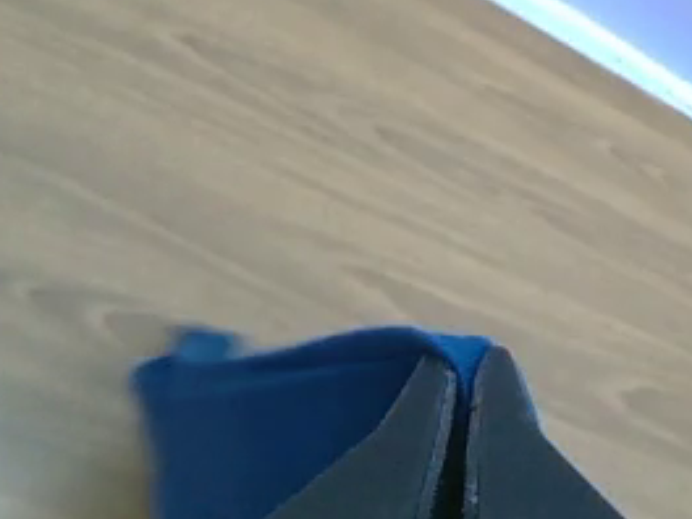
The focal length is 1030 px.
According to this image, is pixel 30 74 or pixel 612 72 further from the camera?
pixel 612 72

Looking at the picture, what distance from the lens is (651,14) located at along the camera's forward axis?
0.694 m

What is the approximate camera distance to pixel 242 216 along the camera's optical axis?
1.819 feet

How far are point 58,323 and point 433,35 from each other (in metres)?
0.298

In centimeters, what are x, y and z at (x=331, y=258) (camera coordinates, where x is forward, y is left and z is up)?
(56.6, 0.6, 0.1)

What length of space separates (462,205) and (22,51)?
25.2 cm

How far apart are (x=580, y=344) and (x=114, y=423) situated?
0.275 metres

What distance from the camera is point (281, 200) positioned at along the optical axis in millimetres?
567

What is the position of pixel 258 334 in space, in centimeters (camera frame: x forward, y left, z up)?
(53.4, 4.3, -3.8)

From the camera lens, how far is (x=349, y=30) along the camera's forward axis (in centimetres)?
62.8

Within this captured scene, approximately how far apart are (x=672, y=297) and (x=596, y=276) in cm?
6.2

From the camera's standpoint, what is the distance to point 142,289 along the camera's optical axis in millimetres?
519

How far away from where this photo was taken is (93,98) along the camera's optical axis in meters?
0.546

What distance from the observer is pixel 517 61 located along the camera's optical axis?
676mm

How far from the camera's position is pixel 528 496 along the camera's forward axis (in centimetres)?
8.9

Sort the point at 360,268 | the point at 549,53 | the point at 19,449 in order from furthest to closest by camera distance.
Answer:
the point at 549,53
the point at 360,268
the point at 19,449

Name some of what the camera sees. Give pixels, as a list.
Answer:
- cloth (284,415)

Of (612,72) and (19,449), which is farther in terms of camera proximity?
(612,72)
